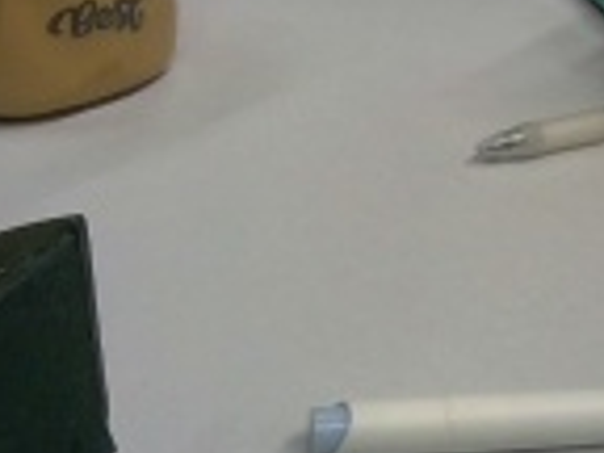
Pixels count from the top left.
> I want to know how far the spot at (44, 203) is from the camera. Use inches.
~10.5 in
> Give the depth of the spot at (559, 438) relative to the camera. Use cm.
~19.6 cm
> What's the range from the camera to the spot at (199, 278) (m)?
~0.243 m
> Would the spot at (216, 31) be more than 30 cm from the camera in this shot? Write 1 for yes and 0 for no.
1
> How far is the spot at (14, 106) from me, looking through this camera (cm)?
~29.1 cm
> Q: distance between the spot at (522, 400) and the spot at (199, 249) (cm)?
~9.9 cm
